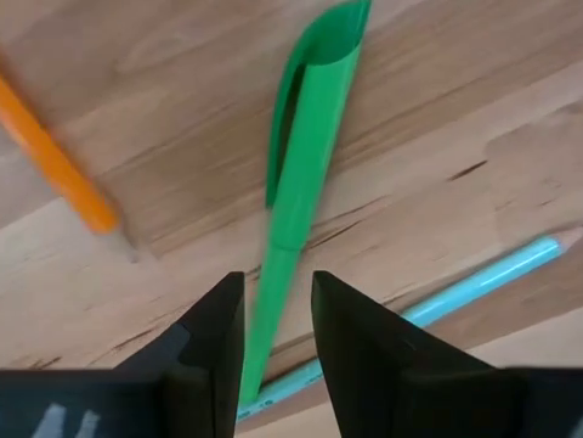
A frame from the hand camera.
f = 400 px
left/right distance from the fingertips to the green pen at (301, 145)
Report lengths in cm. Answer in JSON. Positive means right.
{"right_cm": 0.4}
How far above or below the gripper's pointing line is the green pen at (301, 145) in the wrist camera image in cm? Answer in JSON. Use signs: + is up.
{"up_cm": 3.8}
Please estimate how far the green pen at (301, 145) lies ahead of the gripper tips along its pointing axis. Report lengths in cm. Answer in JSON.
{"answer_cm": 0.6}
